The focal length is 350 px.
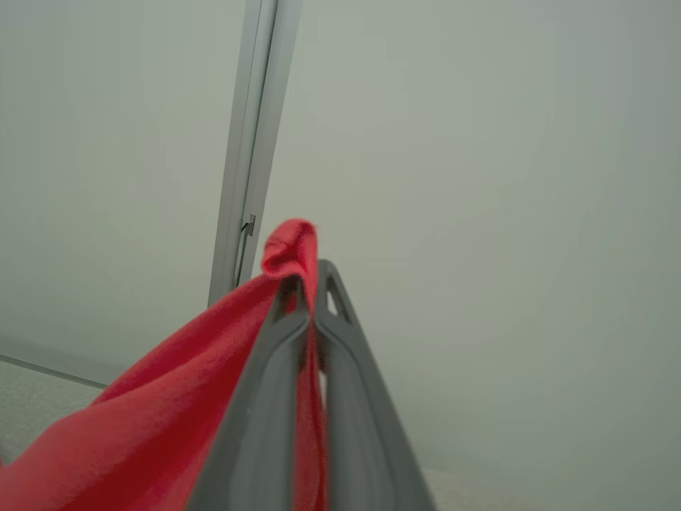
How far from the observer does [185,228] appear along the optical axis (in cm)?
52.1

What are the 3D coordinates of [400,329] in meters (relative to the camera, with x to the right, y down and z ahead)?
(0.096, 0.119, 0.571)

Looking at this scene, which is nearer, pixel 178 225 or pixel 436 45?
pixel 436 45

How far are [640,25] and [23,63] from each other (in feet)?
2.632

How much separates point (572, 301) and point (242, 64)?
0.586 metres

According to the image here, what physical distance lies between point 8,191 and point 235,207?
37.1cm

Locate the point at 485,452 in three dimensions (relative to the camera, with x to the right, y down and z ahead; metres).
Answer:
(0.269, 0.366, 0.659)

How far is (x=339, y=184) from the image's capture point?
491 mm

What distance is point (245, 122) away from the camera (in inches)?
18.45

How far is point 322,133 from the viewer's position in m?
0.468

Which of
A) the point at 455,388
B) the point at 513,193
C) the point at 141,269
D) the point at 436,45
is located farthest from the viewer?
the point at 455,388

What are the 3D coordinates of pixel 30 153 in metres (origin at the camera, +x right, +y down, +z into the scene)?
(-0.469, -0.155, 0.481)

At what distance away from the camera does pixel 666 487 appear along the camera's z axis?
2.224ft

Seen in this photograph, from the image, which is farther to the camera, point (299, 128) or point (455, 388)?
point (455, 388)

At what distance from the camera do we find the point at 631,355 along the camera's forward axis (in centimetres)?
57.4

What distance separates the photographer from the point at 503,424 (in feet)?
2.074

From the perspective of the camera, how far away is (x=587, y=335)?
0.563m

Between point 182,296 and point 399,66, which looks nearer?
point 399,66

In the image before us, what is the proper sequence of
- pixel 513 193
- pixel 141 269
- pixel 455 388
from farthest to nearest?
pixel 455 388, pixel 141 269, pixel 513 193

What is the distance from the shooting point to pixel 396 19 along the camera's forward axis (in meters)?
0.420

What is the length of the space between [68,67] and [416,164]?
49.8 cm

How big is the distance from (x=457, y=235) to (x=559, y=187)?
5.71 inches

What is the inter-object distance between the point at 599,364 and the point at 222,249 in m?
0.635
